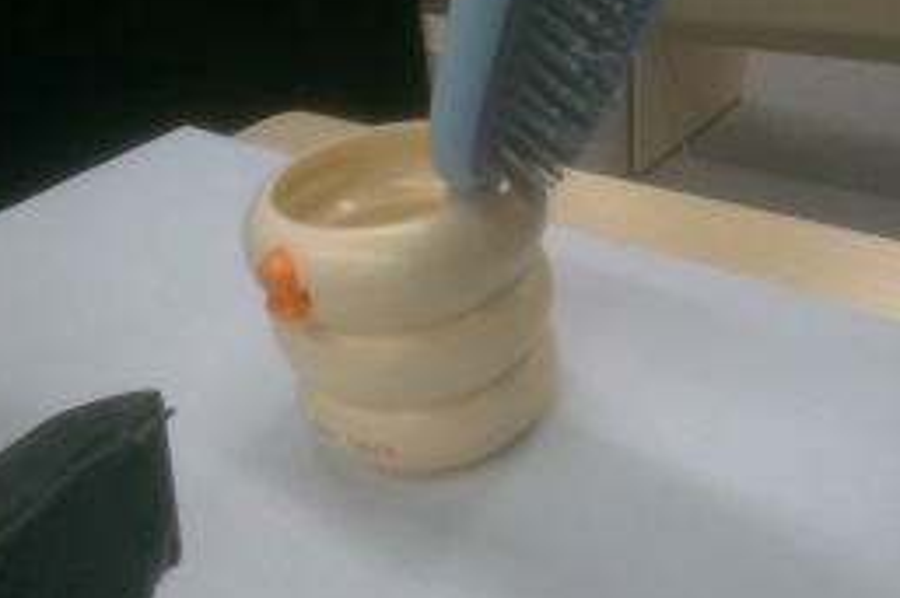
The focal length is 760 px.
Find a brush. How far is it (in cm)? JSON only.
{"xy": [551, 1], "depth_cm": 16.9}
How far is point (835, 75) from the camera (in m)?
2.14
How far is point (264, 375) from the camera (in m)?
0.34
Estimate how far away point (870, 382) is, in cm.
29.3
